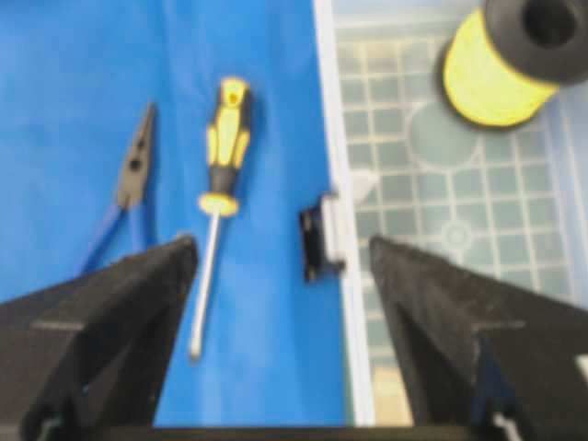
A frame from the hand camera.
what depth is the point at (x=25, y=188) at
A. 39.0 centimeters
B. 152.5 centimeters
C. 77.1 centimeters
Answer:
A.
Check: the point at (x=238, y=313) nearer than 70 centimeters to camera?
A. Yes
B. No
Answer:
A.
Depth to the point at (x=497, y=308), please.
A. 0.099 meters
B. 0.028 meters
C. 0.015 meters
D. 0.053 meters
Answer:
A.
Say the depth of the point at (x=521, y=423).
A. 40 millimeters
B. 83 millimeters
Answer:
B.
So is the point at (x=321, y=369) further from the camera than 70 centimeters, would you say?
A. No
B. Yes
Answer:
A.
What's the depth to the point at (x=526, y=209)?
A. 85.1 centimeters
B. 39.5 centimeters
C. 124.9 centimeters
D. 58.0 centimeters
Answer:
B.
